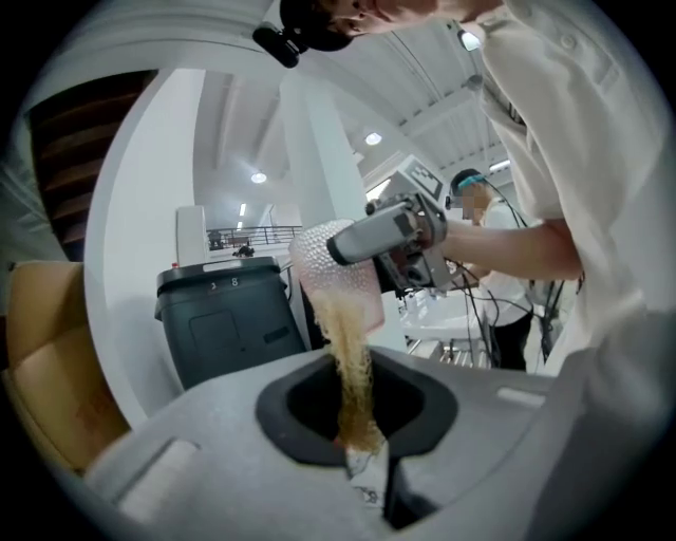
What distance is the surface at column 337, row 275 from the camera at? 12.0cm.
how far away is the surface at column 313, row 374 from the surface at column 320, row 263 7.5cm.
Which of the two, the surface at column 260, row 190 or the surface at column 320, row 263, is further from the camera? The surface at column 260, row 190.
I'd like the distance from the camera to the surface at column 299, row 295. 95.5cm.
Find the real distance, not the image one, between the surface at column 265, row 170 and the surface at column 445, row 140. 522.0cm.
I'd like to know the distance between the surface at column 299, row 295 and the surface at column 337, row 275. 89.3cm.
